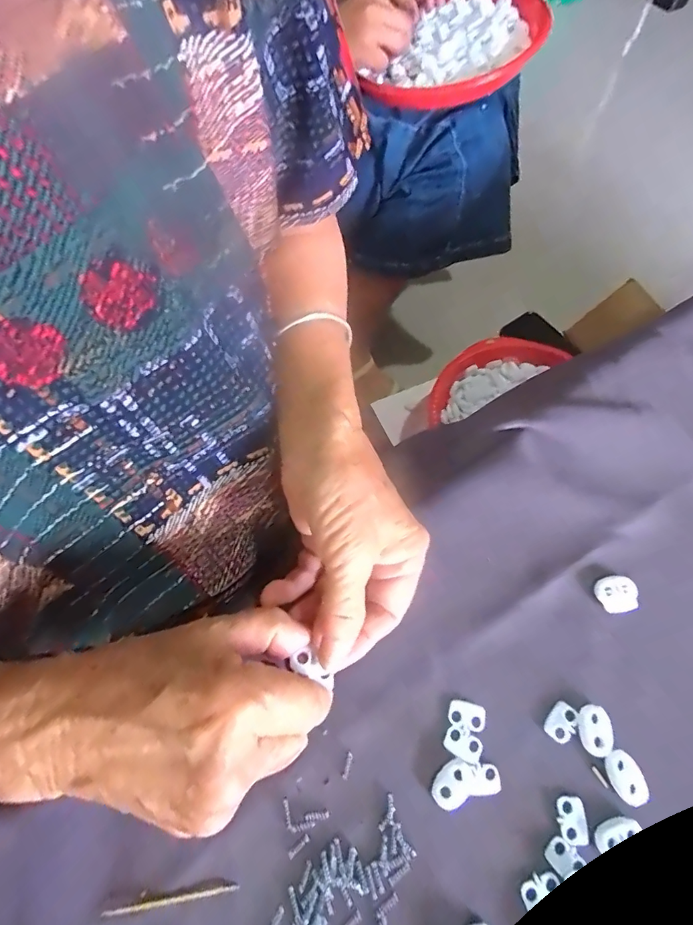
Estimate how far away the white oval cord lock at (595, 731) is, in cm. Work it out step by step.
Edge pixels: (588, 704), (603, 759)
Real size ≈ 2.9 cm
Apparent size = √((603 − 588)² + (759 − 704)²) = 57 px
Focal length ≈ 460 px
Depth = focal length × real size ÷ apparent size = 460 × 2.9 ÷ 57 = 23.4 cm
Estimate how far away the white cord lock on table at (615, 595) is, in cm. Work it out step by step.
Edge pixels: (593, 594), (639, 594)
Real size ≈ 2.6 cm
Apparent size = 639 − 593 = 46 px
Depth = focal length × real size ÷ apparent size = 460 × 2.6 ÷ 46 = 26.0 cm
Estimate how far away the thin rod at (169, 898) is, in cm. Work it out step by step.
Edge pixels: (100, 915), (237, 884)
Real size ≈ 6.4 cm
Apparent size = √((237 − 100)² + (915 − 884)²) = 140 px
Depth = focal length × real size ÷ apparent size = 460 × 6.4 ÷ 140 = 21.0 cm
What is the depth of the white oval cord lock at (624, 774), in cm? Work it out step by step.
Edge pixels: (610, 752), (644, 804)
Real size ≈ 3.0 cm
Apparent size = √((644 − 610)² + (804 − 752)²) = 62 px
Depth = focal length × real size ÷ apparent size = 460 × 3.0 ÷ 62 = 22.3 cm
